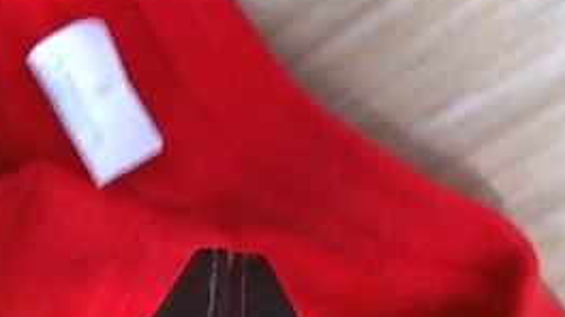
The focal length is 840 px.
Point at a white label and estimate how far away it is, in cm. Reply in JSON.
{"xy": [78, 67], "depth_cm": 13.9}
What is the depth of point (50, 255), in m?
0.15
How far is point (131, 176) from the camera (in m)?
0.15
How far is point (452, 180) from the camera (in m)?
0.15
